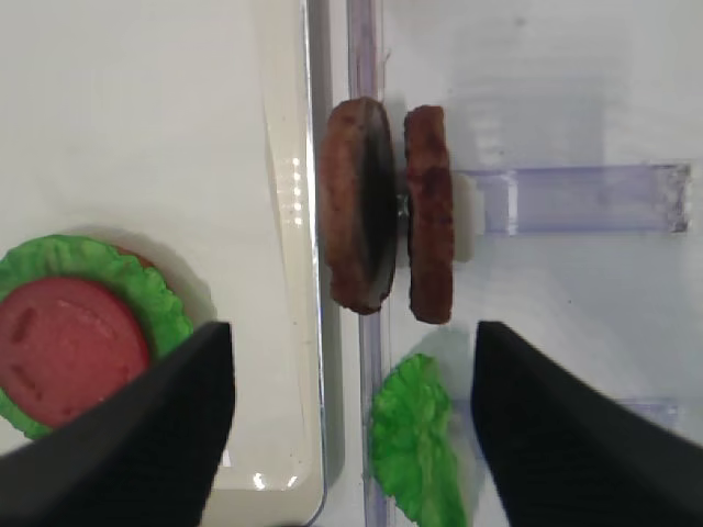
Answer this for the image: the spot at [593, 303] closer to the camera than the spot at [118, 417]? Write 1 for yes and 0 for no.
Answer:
0
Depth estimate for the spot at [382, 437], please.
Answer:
Maybe 28.9 centimetres.
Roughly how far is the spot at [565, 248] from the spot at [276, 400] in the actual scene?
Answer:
Looks like 17.6 centimetres.
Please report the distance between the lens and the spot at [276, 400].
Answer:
The depth is 30.1 centimetres.
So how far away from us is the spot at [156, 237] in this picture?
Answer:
Its depth is about 29.1 centimetres.
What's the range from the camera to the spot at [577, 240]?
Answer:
That's 27.7 centimetres.
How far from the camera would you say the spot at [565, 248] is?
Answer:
About 27.8 centimetres from the camera.
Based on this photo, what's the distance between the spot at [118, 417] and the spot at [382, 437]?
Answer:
Straight line: 23.0 centimetres.
